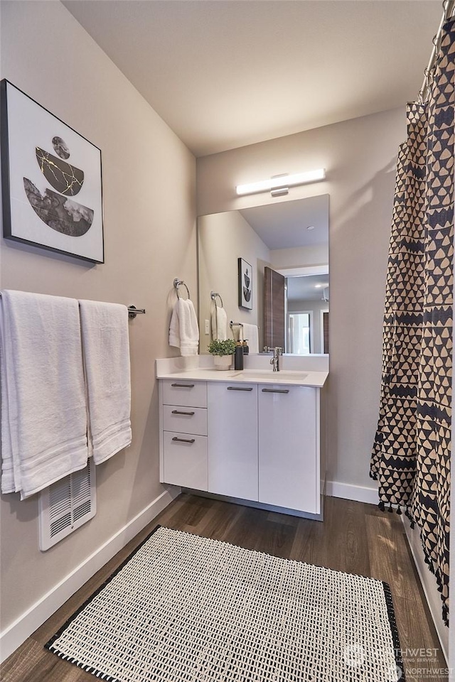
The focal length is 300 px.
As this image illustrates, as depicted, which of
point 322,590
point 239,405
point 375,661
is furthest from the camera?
point 239,405

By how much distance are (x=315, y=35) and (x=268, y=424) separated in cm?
193

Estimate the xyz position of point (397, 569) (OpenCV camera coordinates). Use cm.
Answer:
(79, 107, 142)

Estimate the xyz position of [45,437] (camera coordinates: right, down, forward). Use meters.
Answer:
(-0.67, 0.36, 1.13)

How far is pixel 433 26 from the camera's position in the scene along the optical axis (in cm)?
141

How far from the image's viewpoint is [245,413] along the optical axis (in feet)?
5.64

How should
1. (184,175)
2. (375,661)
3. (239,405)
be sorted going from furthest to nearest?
(184,175) → (239,405) → (375,661)

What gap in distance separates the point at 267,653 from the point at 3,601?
3.05ft

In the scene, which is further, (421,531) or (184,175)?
(184,175)

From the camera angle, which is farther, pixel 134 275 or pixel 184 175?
pixel 184 175

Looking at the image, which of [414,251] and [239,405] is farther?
[239,405]

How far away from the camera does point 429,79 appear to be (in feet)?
4.07

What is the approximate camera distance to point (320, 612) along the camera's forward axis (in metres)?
1.21

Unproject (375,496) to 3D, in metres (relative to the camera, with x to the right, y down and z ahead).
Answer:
(0.96, 1.02, 1.98)

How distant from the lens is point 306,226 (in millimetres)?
2146

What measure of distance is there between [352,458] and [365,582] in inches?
31.3

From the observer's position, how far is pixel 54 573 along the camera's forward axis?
1.24 m

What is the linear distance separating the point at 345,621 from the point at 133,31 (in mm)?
2686

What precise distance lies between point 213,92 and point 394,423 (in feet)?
6.68

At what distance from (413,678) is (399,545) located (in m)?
0.68

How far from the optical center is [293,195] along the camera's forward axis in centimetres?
216

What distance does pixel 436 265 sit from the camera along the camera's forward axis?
3.09 feet

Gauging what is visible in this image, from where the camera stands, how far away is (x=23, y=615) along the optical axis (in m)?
1.11
